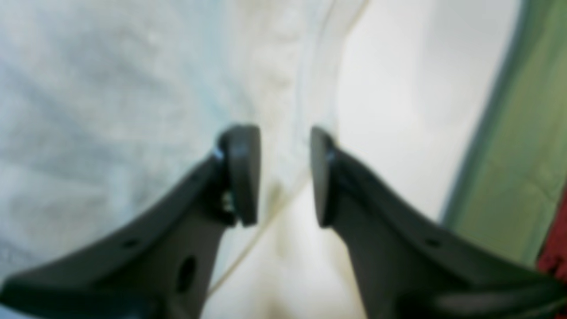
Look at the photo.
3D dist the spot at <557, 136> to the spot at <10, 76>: 45.8 centimetres
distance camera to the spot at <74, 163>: 13.2 centimetres
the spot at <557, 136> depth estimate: 25.9 centimetres
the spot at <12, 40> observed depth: 11.6 centimetres
